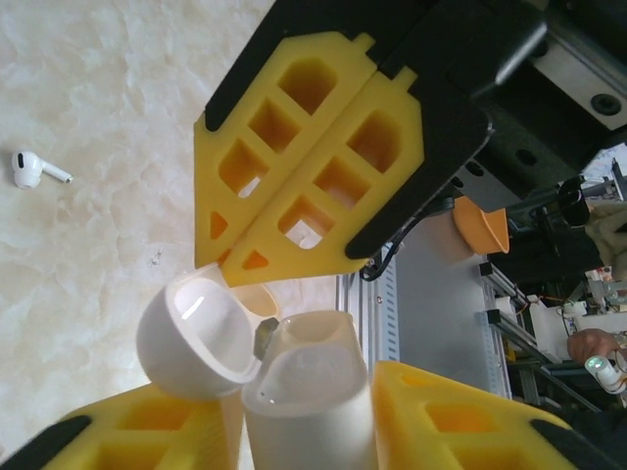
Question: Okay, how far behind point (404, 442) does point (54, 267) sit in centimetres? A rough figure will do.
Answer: 17

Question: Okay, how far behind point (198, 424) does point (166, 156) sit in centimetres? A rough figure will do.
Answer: 26

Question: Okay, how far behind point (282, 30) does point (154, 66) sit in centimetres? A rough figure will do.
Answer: 26

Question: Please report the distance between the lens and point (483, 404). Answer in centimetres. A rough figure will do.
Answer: 7

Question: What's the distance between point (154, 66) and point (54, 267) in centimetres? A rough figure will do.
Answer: 20

